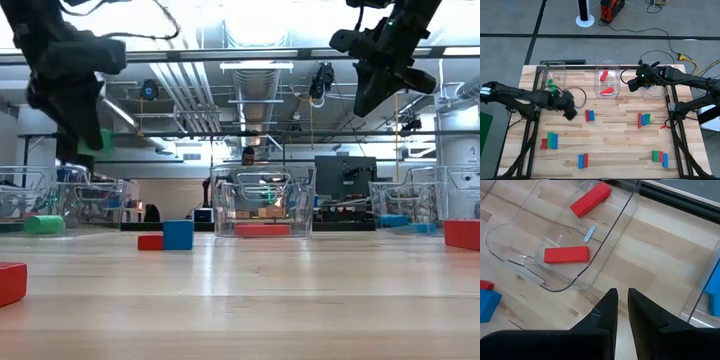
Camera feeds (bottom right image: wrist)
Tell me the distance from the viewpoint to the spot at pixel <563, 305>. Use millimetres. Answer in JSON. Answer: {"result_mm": 321}
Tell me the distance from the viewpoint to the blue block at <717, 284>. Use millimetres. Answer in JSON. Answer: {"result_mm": 245}
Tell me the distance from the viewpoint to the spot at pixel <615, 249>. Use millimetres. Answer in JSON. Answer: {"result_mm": 323}
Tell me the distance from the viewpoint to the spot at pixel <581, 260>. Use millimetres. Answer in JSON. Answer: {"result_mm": 318}
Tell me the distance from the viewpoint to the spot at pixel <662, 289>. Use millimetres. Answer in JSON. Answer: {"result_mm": 285}
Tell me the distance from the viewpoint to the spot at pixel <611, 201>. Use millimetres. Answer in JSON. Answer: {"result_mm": 347}
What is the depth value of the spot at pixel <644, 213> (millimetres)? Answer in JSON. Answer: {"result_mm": 325}
